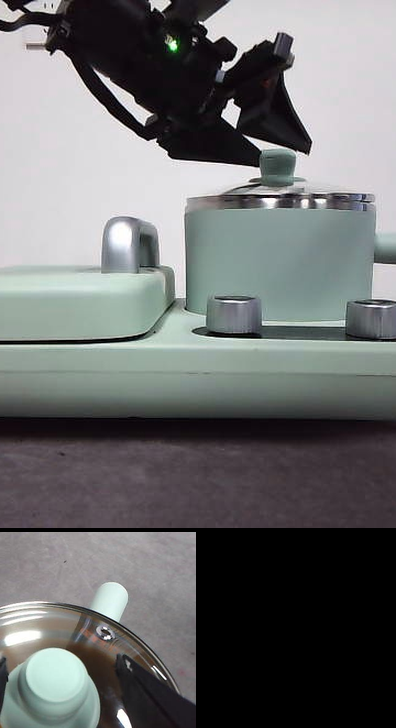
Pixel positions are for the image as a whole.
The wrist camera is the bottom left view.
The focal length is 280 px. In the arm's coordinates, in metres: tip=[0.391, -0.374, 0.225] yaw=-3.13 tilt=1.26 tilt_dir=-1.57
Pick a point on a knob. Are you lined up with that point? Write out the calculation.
Knob: pixel (52, 693)
Going straight down, the gripper lands at: (65, 667)
Error right in the image ≈ -0.005 m
Error up in the image ≈ -0.012 m
Image right, in the arm's axes = (cos(yaw), sin(yaw)) = (cos(-3.13), sin(-3.13)) = (-1.000, -0.012)
Image up, in the arm's axes = (-sin(yaw), cos(yaw)) = (0.012, -1.000)
Move = error right · image right + error up · image up = -0.005 · (-1.000, -0.012) + (-0.012) · (0.012, -1.000) = (0.005, 0.012) m
Goal = tip + move = (0.391, -0.374) + (0.005, 0.012) = (0.396, -0.362) m
Distance to move = √(0.005² + 0.012²) = 0.013 m
Lined up (within 0.02 m)? 0.013 < 0.02, so yes
